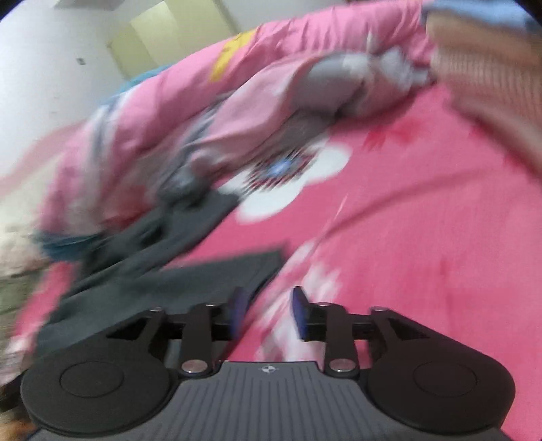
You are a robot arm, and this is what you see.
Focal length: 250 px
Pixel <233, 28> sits 158.7 cm from the camera.
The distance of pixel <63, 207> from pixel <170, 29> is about 190.5 cm.
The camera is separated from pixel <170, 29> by 146.6 cm.
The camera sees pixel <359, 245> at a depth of 21.1 cm.
